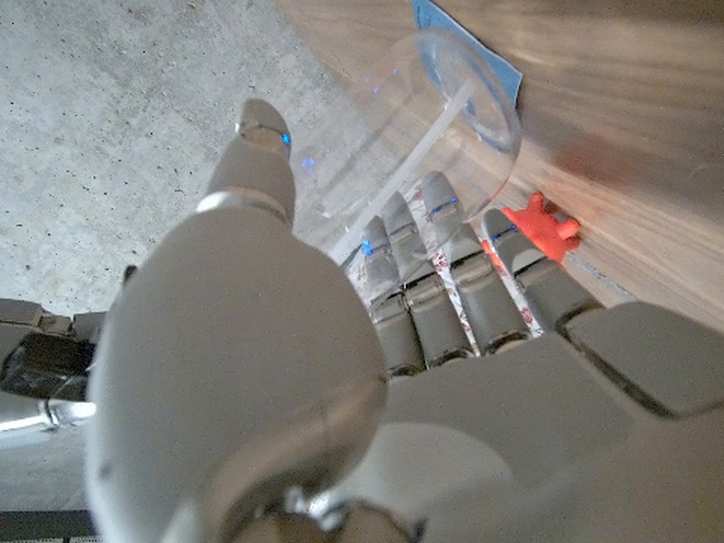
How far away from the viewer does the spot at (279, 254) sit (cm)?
Roughly 5.9cm
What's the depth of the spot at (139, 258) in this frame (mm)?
Roughly 841mm
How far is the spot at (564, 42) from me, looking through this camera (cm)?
Roughly 11.6cm
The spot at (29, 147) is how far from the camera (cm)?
Roughly 66.6cm
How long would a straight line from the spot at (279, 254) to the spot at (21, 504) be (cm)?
Roughly 166.0cm
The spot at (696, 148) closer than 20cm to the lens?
Yes
